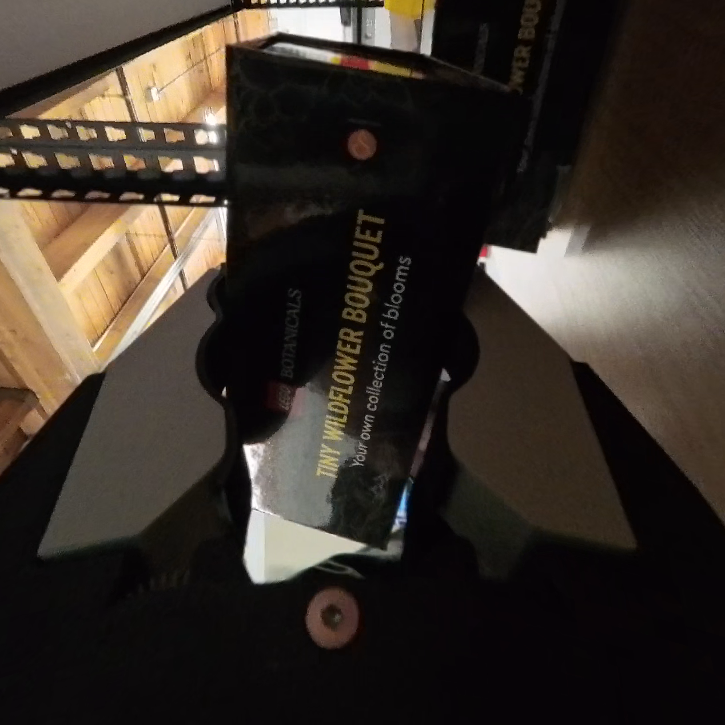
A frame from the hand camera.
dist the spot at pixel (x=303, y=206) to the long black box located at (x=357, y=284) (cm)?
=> The distance is about 2.1 centimeters.
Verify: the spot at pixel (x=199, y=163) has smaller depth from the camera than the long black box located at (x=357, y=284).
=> no
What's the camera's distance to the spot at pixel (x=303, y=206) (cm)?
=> 9.2 centimeters from the camera.
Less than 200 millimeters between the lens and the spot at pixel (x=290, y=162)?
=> yes
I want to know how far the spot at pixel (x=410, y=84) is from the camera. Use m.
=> 0.078 meters, roughly.
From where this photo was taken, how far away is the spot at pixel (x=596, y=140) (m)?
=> Approximately 0.157 meters.
